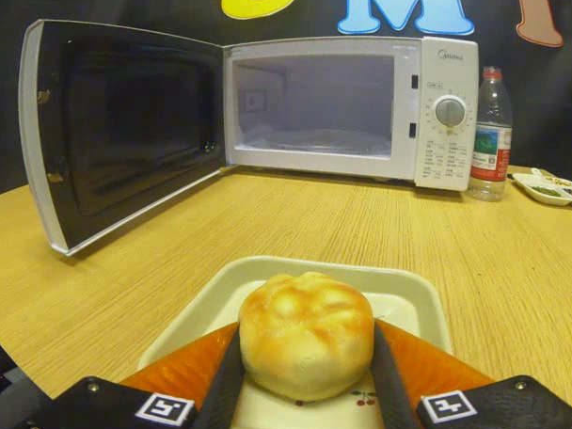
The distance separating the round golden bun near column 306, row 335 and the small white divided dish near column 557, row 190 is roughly 52.2 cm.
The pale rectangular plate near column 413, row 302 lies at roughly 17.6 cm from the camera.
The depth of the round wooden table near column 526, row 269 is 20.8 cm.
